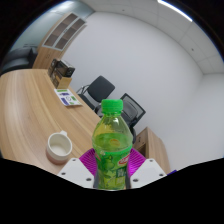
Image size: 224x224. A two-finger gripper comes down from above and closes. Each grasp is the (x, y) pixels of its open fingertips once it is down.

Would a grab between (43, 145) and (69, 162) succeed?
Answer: Yes

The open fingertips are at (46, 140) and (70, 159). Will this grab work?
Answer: Yes

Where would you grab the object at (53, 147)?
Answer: [[46, 142], [72, 156]]

